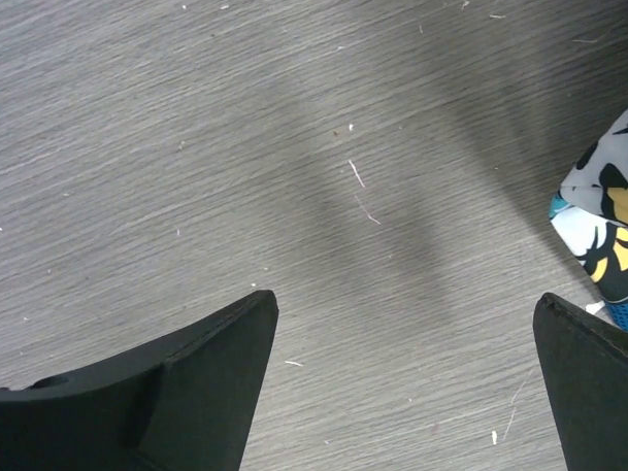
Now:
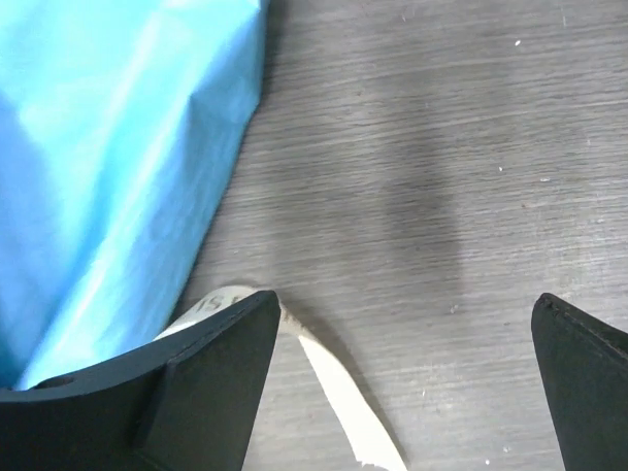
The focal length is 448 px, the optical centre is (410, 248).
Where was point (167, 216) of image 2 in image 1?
out of view
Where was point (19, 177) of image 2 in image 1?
out of view
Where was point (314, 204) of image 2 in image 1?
[34, 79]
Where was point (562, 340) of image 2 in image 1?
on the gripper
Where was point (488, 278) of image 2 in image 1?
[202, 109]
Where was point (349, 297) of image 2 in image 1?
[88, 157]
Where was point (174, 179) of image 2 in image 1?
out of view
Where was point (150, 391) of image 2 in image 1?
on the gripper
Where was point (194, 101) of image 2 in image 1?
out of view
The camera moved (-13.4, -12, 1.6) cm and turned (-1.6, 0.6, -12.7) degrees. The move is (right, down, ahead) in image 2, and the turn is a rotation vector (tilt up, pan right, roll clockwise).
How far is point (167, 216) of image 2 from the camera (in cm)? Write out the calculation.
Match in image 1: out of view, so can't triangulate
Depth by eye ≈ 18.8 cm
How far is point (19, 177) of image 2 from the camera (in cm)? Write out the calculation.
Match in image 1: out of view, so can't triangulate
Depth by eye ≈ 17.2 cm
